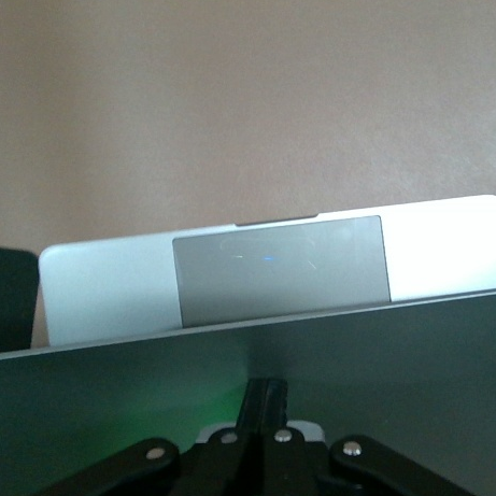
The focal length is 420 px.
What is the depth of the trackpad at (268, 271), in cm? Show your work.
Real size ~ 13.5 cm
Endpoints: (178, 283), (384, 257)
Size in pixels = sqrt((384 - 178)**2 + (283 - 257)**2) = 208 px
Distance = focal length * real size / size in pixels = 420 * 13.5 / 208 = 27.3 cm
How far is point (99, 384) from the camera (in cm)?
15.7
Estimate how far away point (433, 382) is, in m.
0.172
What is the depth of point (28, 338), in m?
0.266
